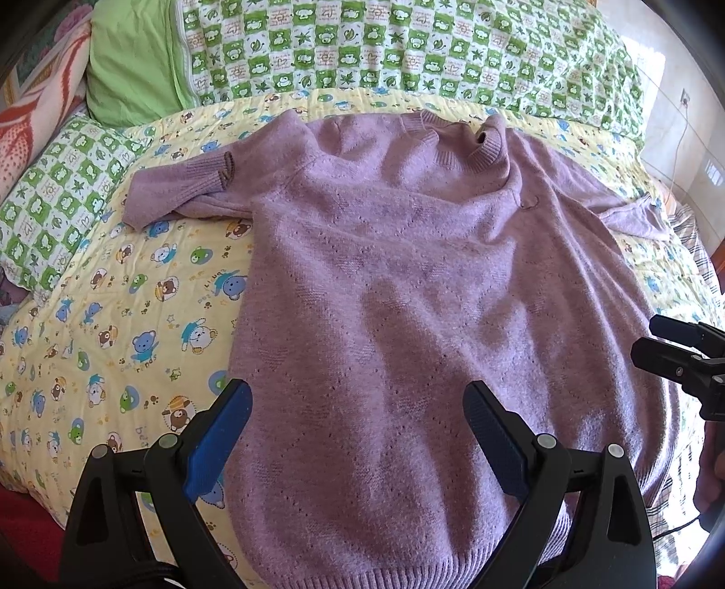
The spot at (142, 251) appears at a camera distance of 271 mm.
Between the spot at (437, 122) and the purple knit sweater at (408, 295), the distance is 303 mm.
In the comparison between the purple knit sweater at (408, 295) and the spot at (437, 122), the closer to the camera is the purple knit sweater at (408, 295).
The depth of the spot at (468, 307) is 226 mm.
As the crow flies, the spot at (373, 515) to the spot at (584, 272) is 286 mm.
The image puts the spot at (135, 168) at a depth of 338 mm.
